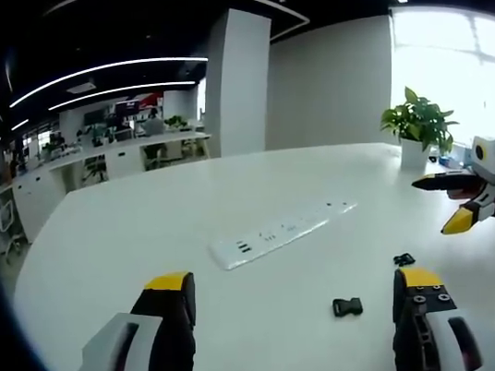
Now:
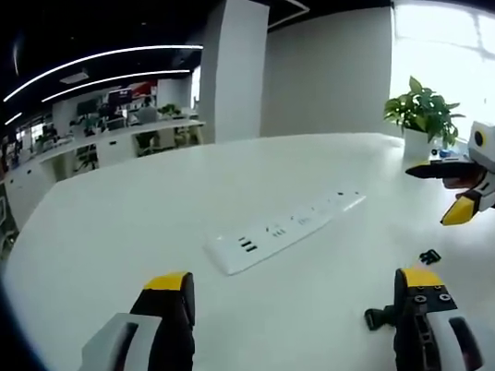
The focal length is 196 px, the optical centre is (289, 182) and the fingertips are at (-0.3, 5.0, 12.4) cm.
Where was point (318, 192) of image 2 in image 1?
[312, 202]
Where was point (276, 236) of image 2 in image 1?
[268, 240]
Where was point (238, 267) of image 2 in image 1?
[236, 263]
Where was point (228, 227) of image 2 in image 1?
[228, 233]
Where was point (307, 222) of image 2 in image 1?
[298, 228]
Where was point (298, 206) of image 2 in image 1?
[294, 213]
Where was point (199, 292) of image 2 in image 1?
[200, 291]
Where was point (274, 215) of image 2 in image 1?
[269, 222]
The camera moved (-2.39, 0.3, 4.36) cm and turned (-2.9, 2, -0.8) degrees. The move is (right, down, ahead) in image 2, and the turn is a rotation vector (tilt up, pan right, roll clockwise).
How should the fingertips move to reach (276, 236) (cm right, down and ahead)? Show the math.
Match in image 1: (268, 240)
Lens distortion: small
Corrected for the turn = (268, 240) rotated by (2.9, -2, 0.8) degrees = (261, 229)
Parallax in x = 261 - 276 = -15 px
Pixels from centre = 261 - 289 = -28 px
Depth = (focal length * move right - pixels from centre * move ahead) / parallax = (196 * (-2.39) - (-28) * 4.36) / (-15) = (-468.44 - (-122.08)) / (-15) = -346.36 / (-15) = 23.1 cm
Right of the camera ~ -1.5 cm
Down from the camera ~ 6.6 cm
Offset = (right, down, depth) - fingertips = (-1.5, 6.6, 23.1) - (-0.3, 5.0, 12.4) = (-1.2, 1.6, 10.7) cm
Between the fingers? no
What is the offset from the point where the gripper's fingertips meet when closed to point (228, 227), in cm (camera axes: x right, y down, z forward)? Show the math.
Match in image 1: (228, 233)
Lens distortion: small
Corrected for the turn = (228, 233) rotated by (2.9, -2, 0.8) degrees = (221, 222)
Parallax in x = 221 - 228 = -7 px, too small to triangulate
Estimated depth ~ 23.6 cm
Right of the camera ~ -7.7 cm
Down from the camera ~ 5.7 cm
Offset = (right, down, depth) - fingertips = (-7.7, 5.7, 23.6) - (-0.3, 5.0, 12.4) = (-7.4, 0.7, 11.2) cm
Between the fingers? no
